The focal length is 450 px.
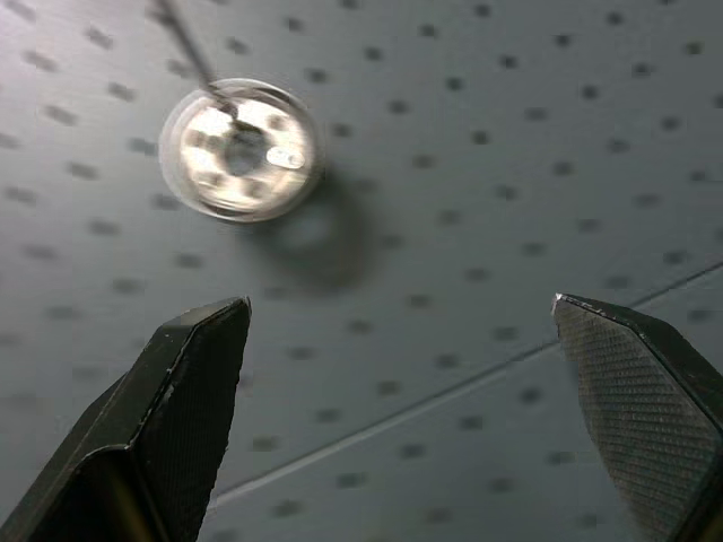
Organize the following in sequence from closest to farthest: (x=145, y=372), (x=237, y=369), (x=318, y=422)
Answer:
(x=145, y=372)
(x=237, y=369)
(x=318, y=422)

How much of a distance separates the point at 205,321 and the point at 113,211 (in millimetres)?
127

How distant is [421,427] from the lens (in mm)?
174

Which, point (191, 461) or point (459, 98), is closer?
point (191, 461)

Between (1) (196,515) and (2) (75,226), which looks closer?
(1) (196,515)

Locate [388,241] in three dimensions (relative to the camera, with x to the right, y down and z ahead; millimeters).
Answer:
(12, -14, 182)

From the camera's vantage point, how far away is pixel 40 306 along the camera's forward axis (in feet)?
0.574

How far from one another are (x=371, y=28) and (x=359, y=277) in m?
0.110

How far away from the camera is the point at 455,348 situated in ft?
0.586

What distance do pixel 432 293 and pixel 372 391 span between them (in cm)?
4.6

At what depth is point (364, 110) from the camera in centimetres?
18.8

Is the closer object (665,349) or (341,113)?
(665,349)

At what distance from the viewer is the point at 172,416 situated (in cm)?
6.6

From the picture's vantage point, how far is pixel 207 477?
7.6 centimetres

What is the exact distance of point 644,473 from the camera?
0.070 metres

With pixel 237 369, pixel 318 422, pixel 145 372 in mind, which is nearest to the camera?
pixel 145 372

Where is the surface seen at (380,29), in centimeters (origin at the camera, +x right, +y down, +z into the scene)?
(0.9, -10.7, 19.2)

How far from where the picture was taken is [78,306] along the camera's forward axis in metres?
0.176

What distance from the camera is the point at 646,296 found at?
0.599ft

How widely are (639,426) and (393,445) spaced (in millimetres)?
115

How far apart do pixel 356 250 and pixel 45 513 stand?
0.139 metres

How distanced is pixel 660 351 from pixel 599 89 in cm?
16.9

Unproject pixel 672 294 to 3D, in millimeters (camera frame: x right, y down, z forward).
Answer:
(132, 8, 184)
